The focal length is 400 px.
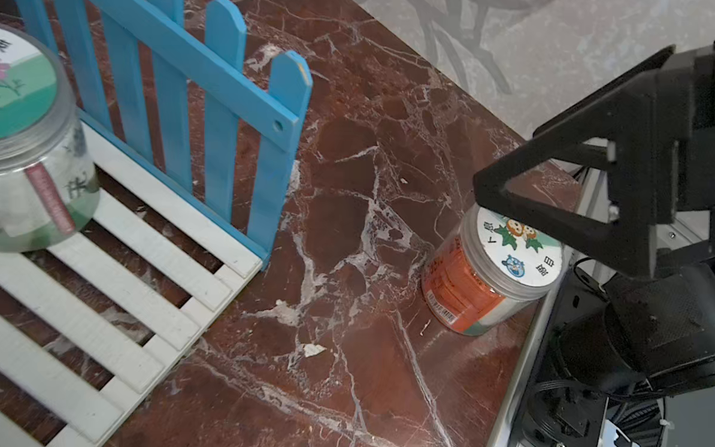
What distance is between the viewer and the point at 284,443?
0.838 feet

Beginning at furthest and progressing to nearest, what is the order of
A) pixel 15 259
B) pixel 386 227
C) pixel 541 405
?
pixel 386 227 > pixel 541 405 > pixel 15 259

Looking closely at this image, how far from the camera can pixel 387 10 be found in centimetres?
62.8

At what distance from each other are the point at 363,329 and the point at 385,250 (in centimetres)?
7.7

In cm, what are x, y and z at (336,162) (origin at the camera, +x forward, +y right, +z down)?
(40.6, -1.9, -5.4)

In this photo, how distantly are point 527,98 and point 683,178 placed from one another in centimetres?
47.9

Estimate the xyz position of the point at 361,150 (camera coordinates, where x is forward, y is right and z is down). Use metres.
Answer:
(0.428, 0.005, -0.069)

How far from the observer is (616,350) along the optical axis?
298mm

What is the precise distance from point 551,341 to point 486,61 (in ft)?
1.28

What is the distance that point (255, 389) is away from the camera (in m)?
0.27

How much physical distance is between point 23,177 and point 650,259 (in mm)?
289

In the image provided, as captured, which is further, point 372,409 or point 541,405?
point 541,405

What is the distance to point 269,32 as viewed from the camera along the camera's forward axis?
479mm

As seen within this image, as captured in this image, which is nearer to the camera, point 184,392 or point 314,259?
point 184,392

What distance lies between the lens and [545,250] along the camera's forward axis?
1.003 feet

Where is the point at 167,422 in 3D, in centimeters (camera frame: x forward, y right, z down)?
(24.2, -11.7, 11.6)

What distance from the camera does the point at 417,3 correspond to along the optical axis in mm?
599

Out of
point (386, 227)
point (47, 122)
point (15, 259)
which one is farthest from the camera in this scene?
point (386, 227)

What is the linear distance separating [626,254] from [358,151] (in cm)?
30.4

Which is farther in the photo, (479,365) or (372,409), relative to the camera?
(479,365)

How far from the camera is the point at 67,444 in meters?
0.21

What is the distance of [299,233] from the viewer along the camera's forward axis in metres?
0.35

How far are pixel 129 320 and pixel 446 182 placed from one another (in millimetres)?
322
